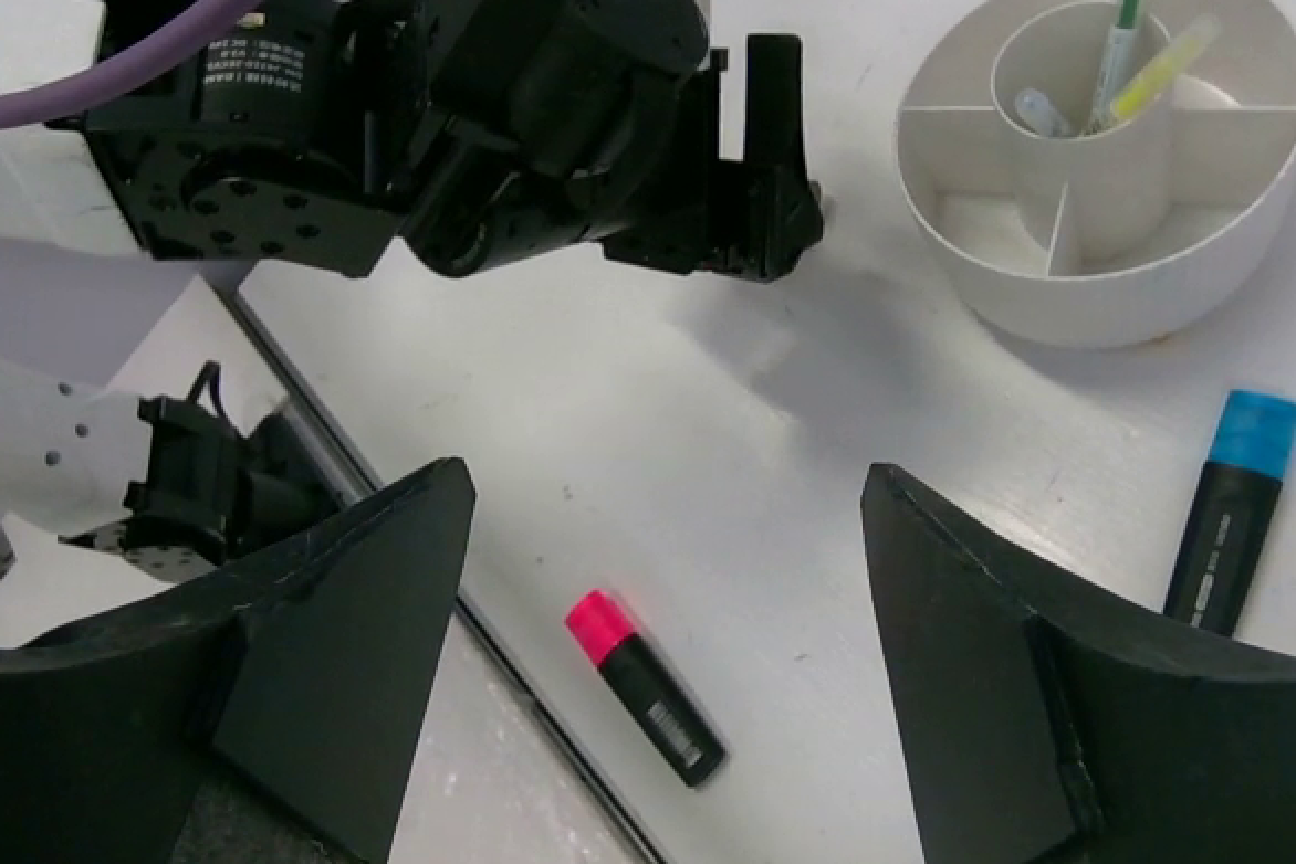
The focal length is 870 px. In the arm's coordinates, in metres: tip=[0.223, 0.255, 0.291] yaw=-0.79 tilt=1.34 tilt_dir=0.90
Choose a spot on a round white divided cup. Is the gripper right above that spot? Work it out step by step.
Round white divided cup: at (1091, 193)
Spot straight below the gripper: (972, 656)
Offset right in the picture ≈ 0.081 m
Offset up in the picture ≈ 0.155 m
Picture right, in the arm's axes = (cos(yaw), sin(yaw)) = (cos(-0.79), sin(-0.79)) = (0.704, -0.710)
Picture up, in the arm's axes = (-sin(yaw), cos(yaw)) = (0.710, 0.704)
Move = offset right × picture right + offset up × picture up = 0.081 × (0.704, -0.710) + 0.155 × (0.710, 0.704) = (0.167, 0.052) m
New position = tip + move = (0.223, 0.255) + (0.167, 0.052) = (0.390, 0.307) m
Length of the move = √(0.167² + 0.052²) = 0.175 m
Lined up (within 0.02 m)? 0.175 ≥ 0.02, so no
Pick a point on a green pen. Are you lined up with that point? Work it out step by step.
Green pen: at (1115, 60)
Spot straight below the gripper: (972, 656)
Offset right in the picture ≈ 0.099 m
Offset up in the picture ≈ 0.192 m
Picture right, in the arm's axes = (cos(yaw), sin(yaw)) = (cos(-0.79), sin(-0.79)) = (0.704, -0.710)
Picture up, in the arm's axes = (-sin(yaw), cos(yaw)) = (0.710, 0.704)
Move = offset right × picture right + offset up × picture up = 0.099 × (0.704, -0.710) + 0.192 × (0.710, 0.704) = (0.206, 0.065) m
New position = tip + move = (0.223, 0.255) + (0.206, 0.065) = (0.429, 0.320) m
Length of the move = √(0.206² + 0.065²) = 0.216 m
Lined up (within 0.02 m)? 0.216 ≥ 0.02, so no
